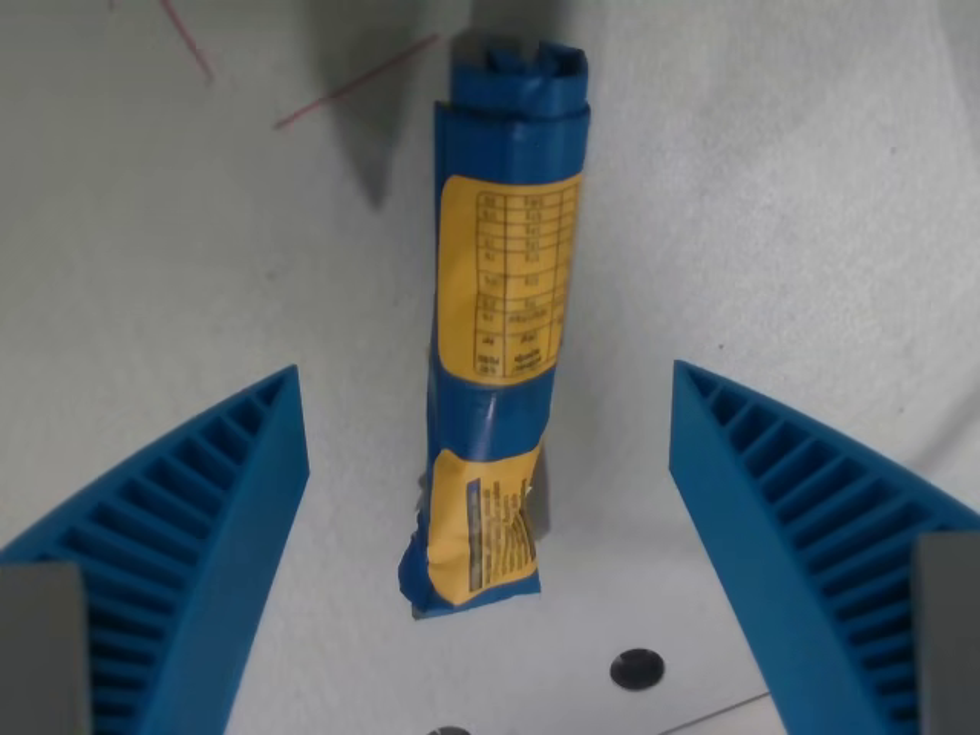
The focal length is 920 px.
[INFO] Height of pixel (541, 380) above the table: 3.1 cm
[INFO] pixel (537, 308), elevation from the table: 3.4 cm
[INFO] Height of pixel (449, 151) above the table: 2.5 cm
